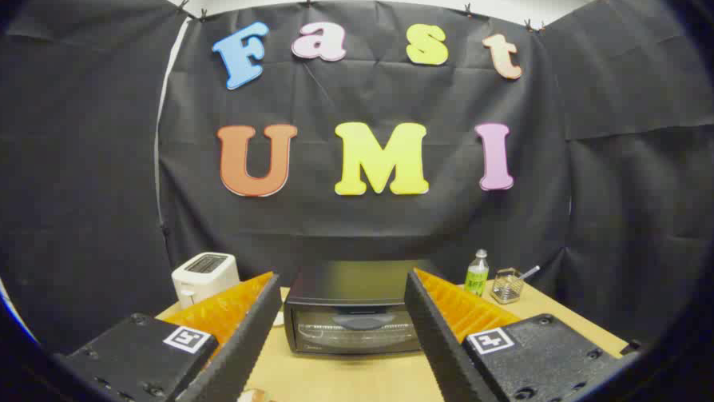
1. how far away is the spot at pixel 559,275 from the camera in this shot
about 920 millimeters
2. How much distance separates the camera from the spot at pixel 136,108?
about 698 millimeters
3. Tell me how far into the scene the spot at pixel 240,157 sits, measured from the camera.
about 899 millimeters
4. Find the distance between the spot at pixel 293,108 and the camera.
about 919 millimeters
